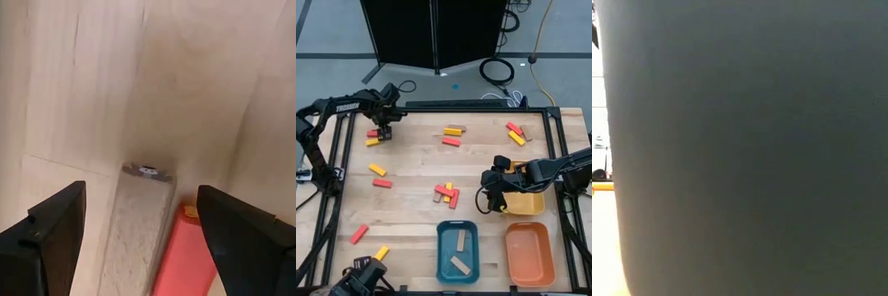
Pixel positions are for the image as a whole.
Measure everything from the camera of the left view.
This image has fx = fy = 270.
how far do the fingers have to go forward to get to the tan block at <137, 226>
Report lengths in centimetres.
0.8 cm
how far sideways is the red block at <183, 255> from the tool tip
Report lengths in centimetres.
Right: 1.7 cm
